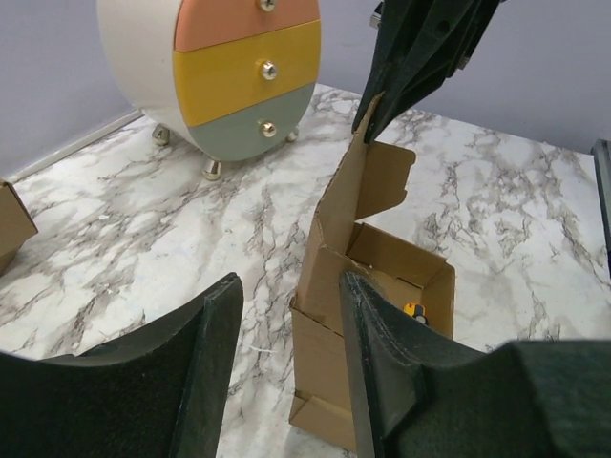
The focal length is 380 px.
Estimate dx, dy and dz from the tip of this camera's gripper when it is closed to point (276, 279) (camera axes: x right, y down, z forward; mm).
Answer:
(-27, 29, 242)

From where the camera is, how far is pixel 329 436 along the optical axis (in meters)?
0.266

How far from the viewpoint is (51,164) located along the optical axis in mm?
515

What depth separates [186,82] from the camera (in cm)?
38.6

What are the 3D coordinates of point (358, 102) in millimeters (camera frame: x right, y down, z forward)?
(95, -253, 720)

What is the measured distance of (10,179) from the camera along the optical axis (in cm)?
48.7

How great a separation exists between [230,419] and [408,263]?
0.703 ft

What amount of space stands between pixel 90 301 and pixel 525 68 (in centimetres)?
73.1

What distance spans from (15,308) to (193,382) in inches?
14.29

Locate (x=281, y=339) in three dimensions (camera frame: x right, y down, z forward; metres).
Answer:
(-0.025, 0.096, 0.341)

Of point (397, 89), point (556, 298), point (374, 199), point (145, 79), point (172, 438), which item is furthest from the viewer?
point (145, 79)

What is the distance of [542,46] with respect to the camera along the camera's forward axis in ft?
1.988

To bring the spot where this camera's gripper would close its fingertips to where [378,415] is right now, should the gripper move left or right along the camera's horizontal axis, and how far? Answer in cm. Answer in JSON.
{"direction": "right", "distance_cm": 2.1}

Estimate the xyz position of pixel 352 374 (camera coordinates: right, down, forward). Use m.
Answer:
(0.013, 0.042, 0.112)

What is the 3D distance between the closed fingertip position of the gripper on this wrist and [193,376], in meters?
0.070

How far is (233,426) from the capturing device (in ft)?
0.933

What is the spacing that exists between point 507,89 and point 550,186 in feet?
0.716

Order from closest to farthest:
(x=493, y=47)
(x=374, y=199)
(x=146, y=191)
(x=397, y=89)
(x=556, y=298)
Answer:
(x=397, y=89) < (x=374, y=199) < (x=556, y=298) < (x=146, y=191) < (x=493, y=47)

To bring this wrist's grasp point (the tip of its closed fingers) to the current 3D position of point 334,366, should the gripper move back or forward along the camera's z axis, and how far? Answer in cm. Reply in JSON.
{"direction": "forward", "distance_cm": 5.4}

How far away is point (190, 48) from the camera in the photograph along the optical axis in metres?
0.368

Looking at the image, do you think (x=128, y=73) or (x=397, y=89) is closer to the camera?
(x=397, y=89)

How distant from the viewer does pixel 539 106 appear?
0.658m

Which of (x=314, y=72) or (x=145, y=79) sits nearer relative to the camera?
(x=145, y=79)

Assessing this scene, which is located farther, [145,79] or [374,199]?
[145,79]

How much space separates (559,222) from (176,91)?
1.644 feet

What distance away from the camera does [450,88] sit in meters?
0.700

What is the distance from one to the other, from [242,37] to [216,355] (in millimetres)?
394
